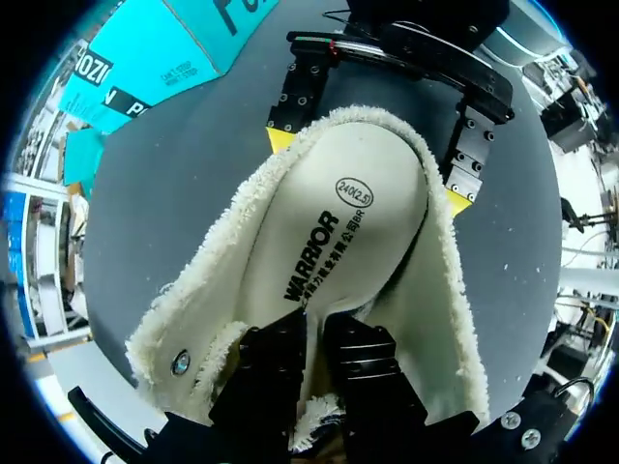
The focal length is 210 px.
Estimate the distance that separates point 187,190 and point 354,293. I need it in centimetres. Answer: 15.1 cm
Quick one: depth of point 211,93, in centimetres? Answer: 15.4 cm
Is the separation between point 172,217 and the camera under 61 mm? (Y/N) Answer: N
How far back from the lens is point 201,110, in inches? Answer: 6.0 in
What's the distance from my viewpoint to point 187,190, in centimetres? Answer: 14.6 cm
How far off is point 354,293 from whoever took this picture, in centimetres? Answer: 9.6 cm
